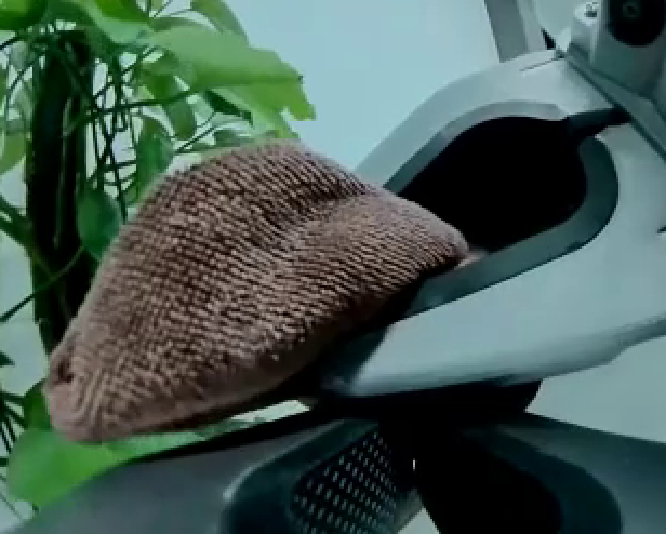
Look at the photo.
viewer distance to the spot at (318, 251): 7 centimetres
viewer distance to the spot at (163, 1): 37 centimetres
viewer distance to the spot at (615, 132): 7 centimetres
viewer distance to the spot at (379, 439): 7 centimetres
viewer distance to the spot at (574, 303): 6 centimetres
viewer distance to the spot at (375, 27): 104 centimetres
measured depth of the spot at (584, 301): 6 centimetres
